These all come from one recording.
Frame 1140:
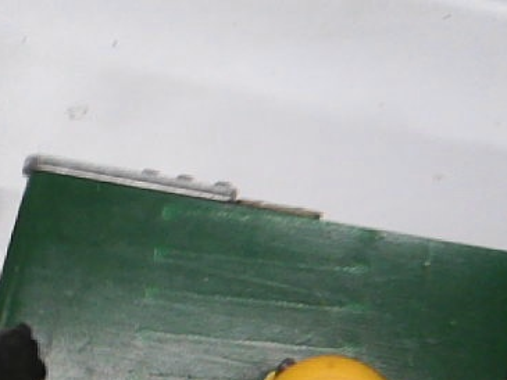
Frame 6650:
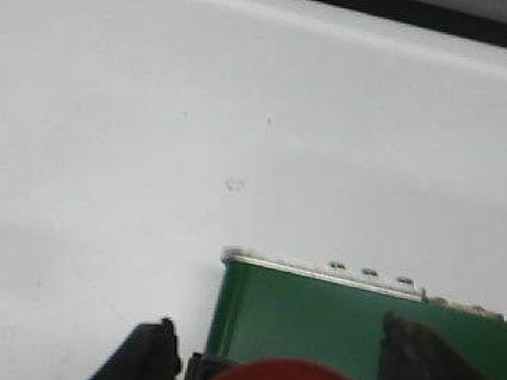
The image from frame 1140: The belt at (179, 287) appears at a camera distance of 24.3 centimeters.
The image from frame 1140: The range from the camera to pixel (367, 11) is 36.1 centimeters.
